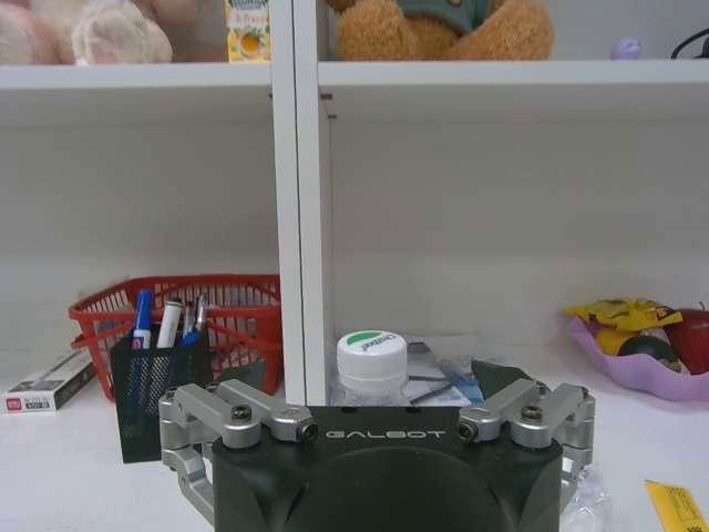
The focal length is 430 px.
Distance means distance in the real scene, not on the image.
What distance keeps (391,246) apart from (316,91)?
1.001 feet

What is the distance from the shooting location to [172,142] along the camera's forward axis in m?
0.596

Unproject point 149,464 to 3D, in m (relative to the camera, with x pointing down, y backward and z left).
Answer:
(0.176, -0.389, 0.180)

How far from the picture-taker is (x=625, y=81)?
35.4 centimetres

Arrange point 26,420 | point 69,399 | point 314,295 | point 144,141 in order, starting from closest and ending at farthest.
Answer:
1. point 314,295
2. point 26,420
3. point 69,399
4. point 144,141

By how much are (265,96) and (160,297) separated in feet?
1.148

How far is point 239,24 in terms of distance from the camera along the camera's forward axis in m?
0.377

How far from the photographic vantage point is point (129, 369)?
0.375m

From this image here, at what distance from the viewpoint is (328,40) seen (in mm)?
452

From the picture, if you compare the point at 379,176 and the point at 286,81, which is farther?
the point at 379,176

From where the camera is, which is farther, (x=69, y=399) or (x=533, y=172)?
(x=533, y=172)

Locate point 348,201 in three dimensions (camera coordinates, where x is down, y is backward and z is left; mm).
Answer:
(-97, -614, 0)

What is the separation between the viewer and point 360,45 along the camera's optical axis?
0.363m

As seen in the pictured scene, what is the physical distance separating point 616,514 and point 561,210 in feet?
1.332

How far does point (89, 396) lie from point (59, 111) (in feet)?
1.065

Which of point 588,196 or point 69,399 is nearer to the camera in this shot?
point 69,399

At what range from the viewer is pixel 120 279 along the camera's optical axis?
63.6 cm

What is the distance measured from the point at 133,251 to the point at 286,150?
37.4 centimetres

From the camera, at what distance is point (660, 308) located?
1.788ft

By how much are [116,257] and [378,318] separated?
1.287 feet

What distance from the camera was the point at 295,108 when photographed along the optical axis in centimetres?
36.2

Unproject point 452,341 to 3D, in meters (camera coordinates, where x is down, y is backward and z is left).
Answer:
(0.101, -0.610, -0.146)

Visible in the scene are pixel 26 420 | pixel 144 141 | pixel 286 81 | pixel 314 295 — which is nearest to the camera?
pixel 286 81
